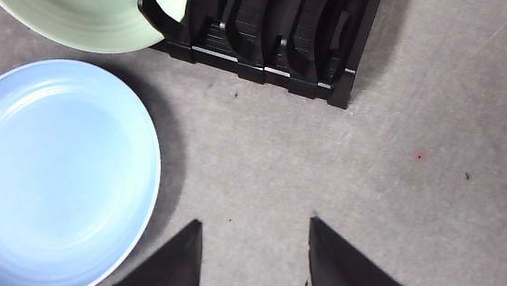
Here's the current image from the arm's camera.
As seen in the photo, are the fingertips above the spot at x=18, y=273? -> Yes.
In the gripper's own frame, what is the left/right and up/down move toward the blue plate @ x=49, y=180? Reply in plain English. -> The sideways and vertical offset from the gripper's axis to the blue plate @ x=49, y=180 is 17.7 cm to the left and 9.6 cm down.
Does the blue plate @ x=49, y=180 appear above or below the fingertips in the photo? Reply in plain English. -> The blue plate @ x=49, y=180 appears above the fingertips in the photo.
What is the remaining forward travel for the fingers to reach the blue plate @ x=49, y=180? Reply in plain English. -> Depth-wise, along the approach, the blue plate @ x=49, y=180 lies in front of the fingers by 21.6 cm.
